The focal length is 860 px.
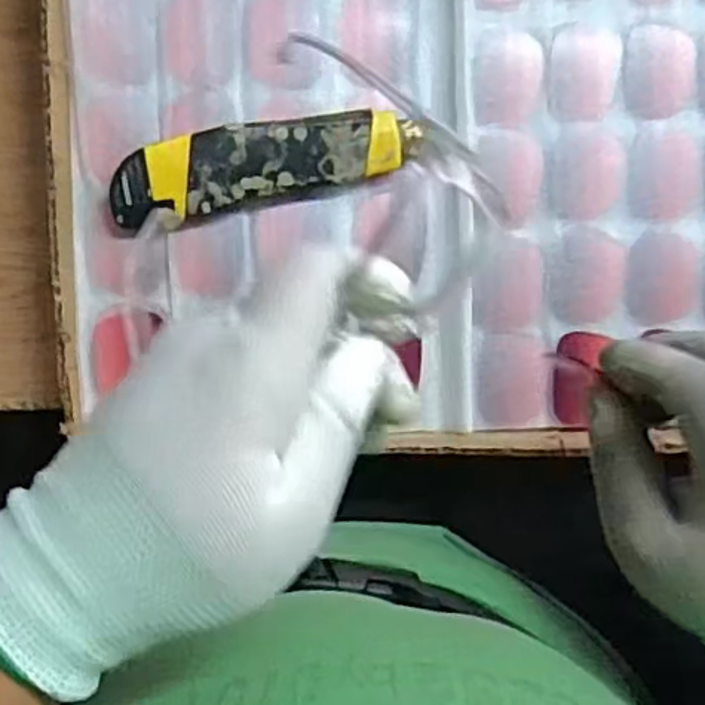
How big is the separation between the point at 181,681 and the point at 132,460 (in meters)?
0.101

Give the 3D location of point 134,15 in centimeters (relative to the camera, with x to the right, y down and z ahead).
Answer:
(-10.7, -16.5, 41.9)

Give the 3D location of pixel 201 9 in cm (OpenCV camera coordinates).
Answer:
(-7.5, -16.9, 42.3)

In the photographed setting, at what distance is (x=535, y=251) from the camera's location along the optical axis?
0.453m

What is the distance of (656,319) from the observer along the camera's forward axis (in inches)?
18.20

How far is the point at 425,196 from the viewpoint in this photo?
0.443 metres

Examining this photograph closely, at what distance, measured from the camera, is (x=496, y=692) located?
284mm

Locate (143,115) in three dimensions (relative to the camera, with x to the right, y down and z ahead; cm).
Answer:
(-10.4, -11.7, 42.1)

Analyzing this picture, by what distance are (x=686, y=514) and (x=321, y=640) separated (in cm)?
14.3

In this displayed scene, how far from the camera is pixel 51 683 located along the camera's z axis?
0.225m

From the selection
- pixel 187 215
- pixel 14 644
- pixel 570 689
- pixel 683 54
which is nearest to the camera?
pixel 14 644

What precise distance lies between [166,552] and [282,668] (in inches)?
3.42

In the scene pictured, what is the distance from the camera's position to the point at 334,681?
10.91 inches

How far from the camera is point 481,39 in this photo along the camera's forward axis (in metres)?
0.443

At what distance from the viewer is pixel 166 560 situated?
0.218 metres

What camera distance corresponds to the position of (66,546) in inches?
8.98

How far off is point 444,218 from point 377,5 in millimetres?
114

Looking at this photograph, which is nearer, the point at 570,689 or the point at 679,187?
the point at 570,689

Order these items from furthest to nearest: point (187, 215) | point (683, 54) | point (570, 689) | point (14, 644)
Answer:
point (683, 54)
point (187, 215)
point (570, 689)
point (14, 644)

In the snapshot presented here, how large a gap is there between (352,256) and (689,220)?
28.3 cm

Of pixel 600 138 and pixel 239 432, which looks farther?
pixel 600 138
